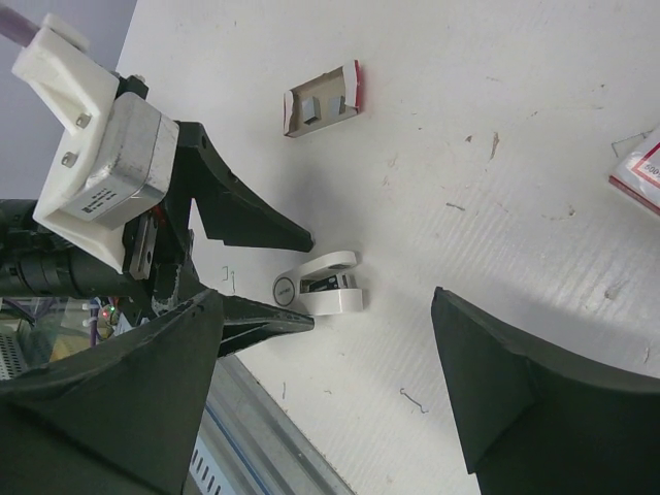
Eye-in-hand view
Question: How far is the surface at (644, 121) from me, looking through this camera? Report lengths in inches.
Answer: Roughly 7.3 inches

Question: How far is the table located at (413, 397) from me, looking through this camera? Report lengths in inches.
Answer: Roughly 9.5 inches

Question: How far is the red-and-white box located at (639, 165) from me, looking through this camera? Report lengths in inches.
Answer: Roughly 6.8 inches

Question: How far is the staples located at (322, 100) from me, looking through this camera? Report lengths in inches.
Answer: Roughly 12.5 inches

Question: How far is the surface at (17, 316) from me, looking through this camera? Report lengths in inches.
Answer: Roughly 30.3 inches

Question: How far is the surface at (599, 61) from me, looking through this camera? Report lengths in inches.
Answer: Roughly 7.9 inches

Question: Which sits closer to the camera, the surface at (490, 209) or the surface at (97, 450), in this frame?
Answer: The surface at (97, 450)

